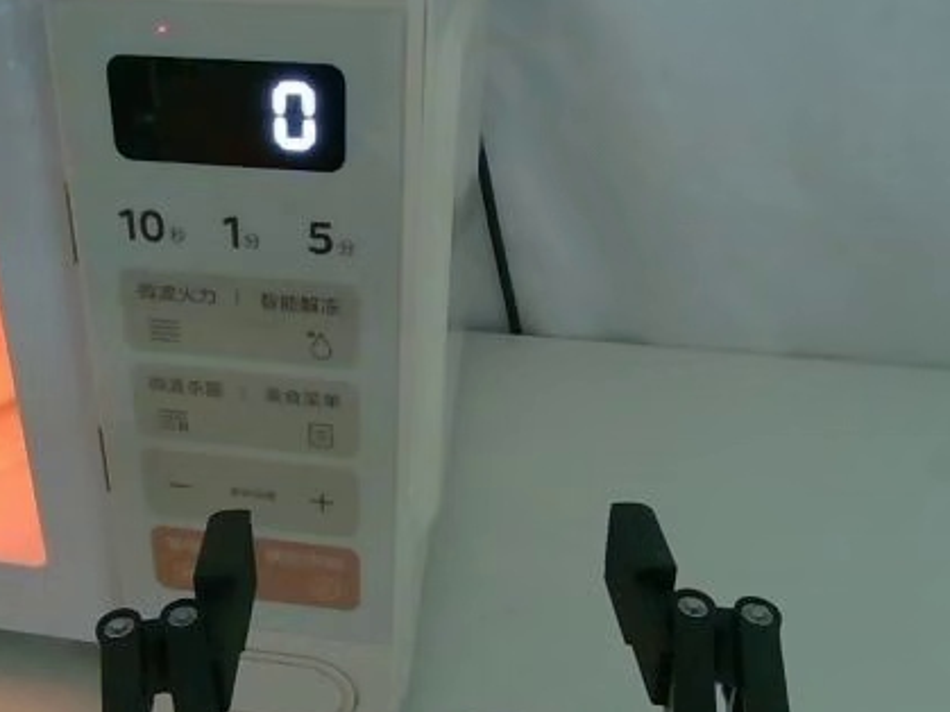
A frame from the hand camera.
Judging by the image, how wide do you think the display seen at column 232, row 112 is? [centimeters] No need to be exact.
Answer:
2 centimetres
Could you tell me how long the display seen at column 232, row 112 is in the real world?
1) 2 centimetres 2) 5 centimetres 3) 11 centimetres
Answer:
2
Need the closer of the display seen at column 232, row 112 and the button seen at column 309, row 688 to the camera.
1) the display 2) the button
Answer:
1
